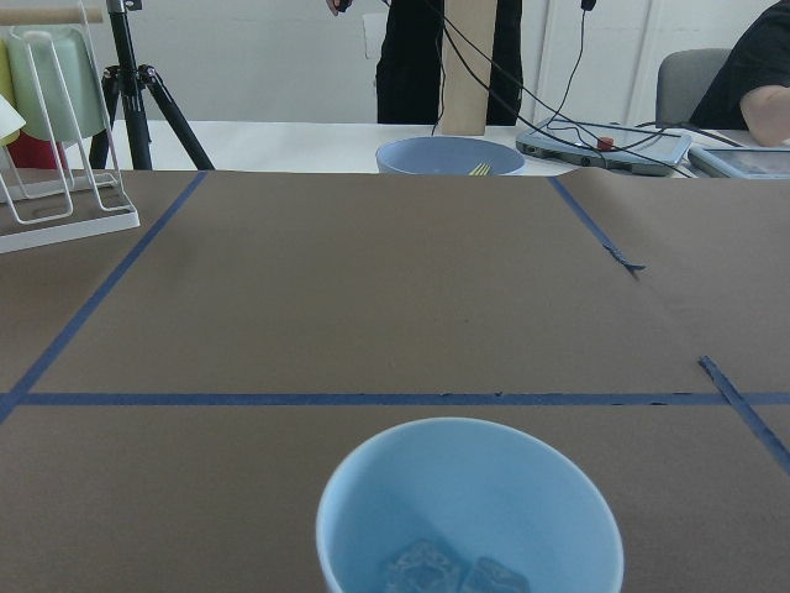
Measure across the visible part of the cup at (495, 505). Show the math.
Actual size ≈ 7.6 cm
Endpoints: (320, 505), (607, 505)
Size in the image = 607 - 320 = 287 px
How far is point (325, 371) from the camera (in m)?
0.340
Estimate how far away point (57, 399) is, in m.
0.312
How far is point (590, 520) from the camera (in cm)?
15.7
